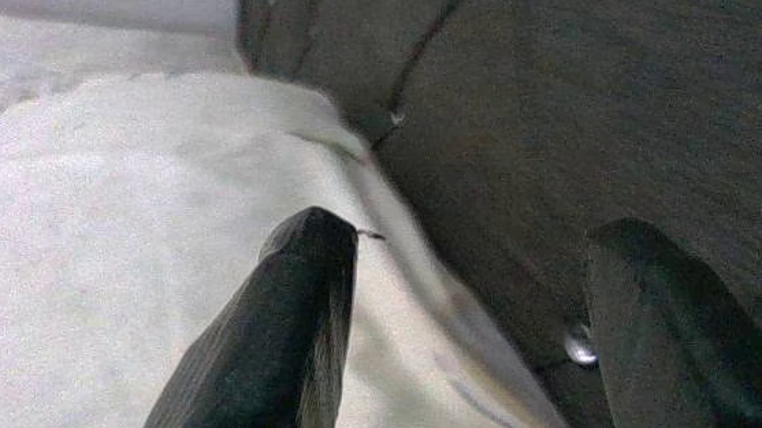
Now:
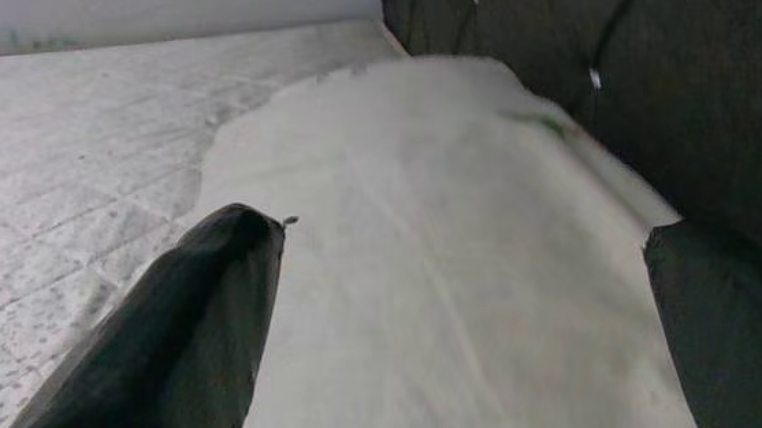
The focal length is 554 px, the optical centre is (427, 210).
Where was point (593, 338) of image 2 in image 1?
hidden
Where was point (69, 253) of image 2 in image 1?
out of view
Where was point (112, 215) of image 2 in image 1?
out of view
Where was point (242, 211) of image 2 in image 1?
on the gripper
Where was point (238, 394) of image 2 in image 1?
on the gripper
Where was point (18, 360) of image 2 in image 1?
out of view
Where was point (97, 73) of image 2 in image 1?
out of view
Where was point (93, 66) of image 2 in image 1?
out of view
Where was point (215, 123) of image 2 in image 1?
[10, 108]
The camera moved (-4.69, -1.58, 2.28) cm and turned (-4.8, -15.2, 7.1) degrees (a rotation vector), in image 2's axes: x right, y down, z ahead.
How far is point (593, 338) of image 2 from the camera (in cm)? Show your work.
Match in image 1: hidden, so can't triangulate
Estimated depth ≈ 20.4 cm
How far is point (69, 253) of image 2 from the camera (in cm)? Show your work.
Match in image 1: out of view, so can't triangulate
Estimated depth ≈ 54.0 cm
